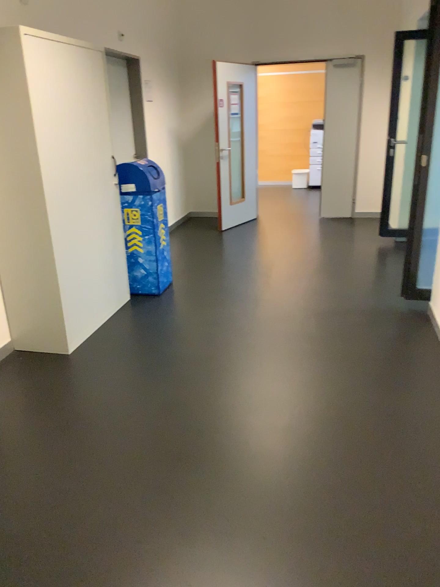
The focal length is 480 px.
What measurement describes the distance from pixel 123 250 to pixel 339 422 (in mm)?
2327

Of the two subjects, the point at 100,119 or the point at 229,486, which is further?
the point at 100,119

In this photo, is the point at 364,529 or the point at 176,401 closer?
the point at 364,529

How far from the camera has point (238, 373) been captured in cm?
282

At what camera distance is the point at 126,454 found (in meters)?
2.18

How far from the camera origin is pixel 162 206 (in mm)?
4035

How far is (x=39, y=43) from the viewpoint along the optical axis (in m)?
2.62

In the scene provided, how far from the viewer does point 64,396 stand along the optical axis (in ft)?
8.70

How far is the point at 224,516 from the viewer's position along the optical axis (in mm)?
1828

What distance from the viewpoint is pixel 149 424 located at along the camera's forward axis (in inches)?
94.1

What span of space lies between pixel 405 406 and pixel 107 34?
3977mm

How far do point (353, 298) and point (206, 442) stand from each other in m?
2.05

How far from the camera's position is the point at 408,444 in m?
2.18

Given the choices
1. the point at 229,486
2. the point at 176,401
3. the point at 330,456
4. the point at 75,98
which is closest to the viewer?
the point at 229,486

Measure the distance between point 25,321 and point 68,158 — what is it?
3.54 feet

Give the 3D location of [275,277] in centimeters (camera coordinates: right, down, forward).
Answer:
(51, -9, 439)

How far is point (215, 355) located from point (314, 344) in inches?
25.5

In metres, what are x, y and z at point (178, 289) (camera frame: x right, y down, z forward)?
(-0.35, 0.02, 4.21)

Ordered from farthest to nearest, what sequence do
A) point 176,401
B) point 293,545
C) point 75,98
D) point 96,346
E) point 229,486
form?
1. point 96,346
2. point 75,98
3. point 176,401
4. point 229,486
5. point 293,545

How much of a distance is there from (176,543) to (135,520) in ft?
0.64

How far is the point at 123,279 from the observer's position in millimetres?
3928

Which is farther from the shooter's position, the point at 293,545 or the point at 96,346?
the point at 96,346

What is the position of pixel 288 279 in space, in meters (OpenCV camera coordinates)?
(0.62, -0.07, 4.32)
